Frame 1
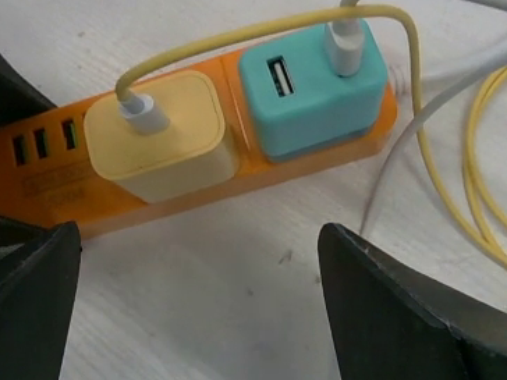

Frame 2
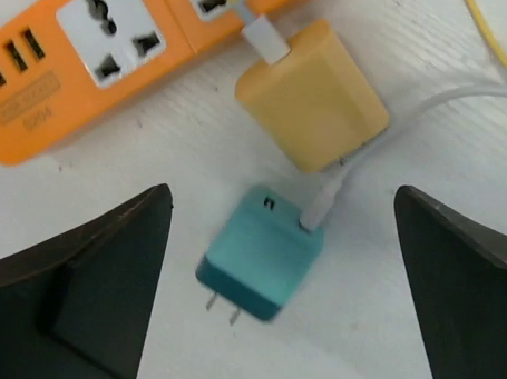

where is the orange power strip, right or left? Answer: left
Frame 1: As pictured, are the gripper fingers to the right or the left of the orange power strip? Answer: right
